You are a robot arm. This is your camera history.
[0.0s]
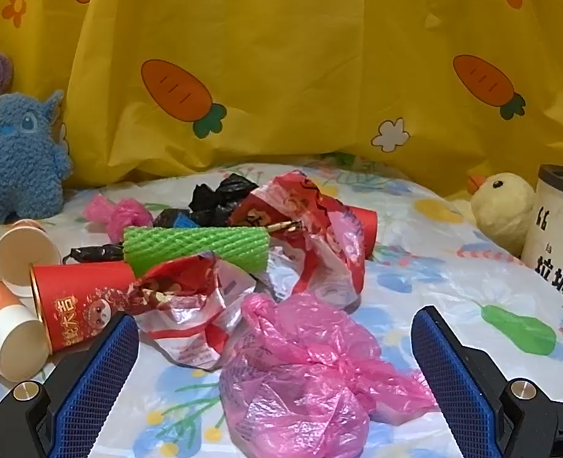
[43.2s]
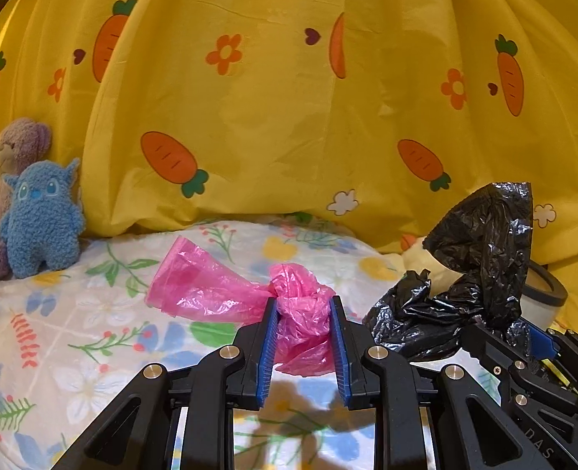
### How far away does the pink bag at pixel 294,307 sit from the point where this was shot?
The camera sees the pink bag at pixel 294,307 at a depth of 10.8 centimeters.

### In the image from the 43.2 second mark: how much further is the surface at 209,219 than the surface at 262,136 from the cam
Subtracting the depth of the surface at 262,136 from that of the surface at 209,219 gives 9.5 centimeters.

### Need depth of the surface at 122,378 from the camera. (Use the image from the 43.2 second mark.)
The distance between the lens and the surface at 122,378 is 18.9 centimeters.

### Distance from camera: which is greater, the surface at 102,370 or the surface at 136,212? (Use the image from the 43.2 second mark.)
Between the surface at 102,370 and the surface at 136,212, the more distant from the lens is the surface at 136,212.

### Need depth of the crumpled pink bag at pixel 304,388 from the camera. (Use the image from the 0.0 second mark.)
Seen from the camera, the crumpled pink bag at pixel 304,388 lies at a depth of 19.3 centimeters.

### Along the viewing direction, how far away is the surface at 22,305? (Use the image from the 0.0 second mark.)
In camera coordinates, the surface at 22,305 has a depth of 22.2 centimeters.

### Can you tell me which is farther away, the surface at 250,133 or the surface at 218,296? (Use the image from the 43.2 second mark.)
Between the surface at 250,133 and the surface at 218,296, the object deeper in the scene is the surface at 250,133.

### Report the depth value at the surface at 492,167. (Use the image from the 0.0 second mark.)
The distance from the camera to the surface at 492,167 comes out to 67.9 centimeters.

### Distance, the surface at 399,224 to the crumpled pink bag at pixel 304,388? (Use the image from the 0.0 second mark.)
The Euclidean distance from the surface at 399,224 to the crumpled pink bag at pixel 304,388 measures 33.2 centimeters.

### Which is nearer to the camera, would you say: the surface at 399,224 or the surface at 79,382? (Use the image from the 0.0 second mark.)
Depth-wise, of the surface at 399,224 and the surface at 79,382, the nearer is the surface at 79,382.

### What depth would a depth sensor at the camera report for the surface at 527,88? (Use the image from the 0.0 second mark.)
The range from the camera to the surface at 527,88 is 53.2 centimeters.

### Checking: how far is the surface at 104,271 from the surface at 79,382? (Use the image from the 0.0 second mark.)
In the real scene, the surface at 104,271 and the surface at 79,382 are separated by 20.8 centimeters, point to point.

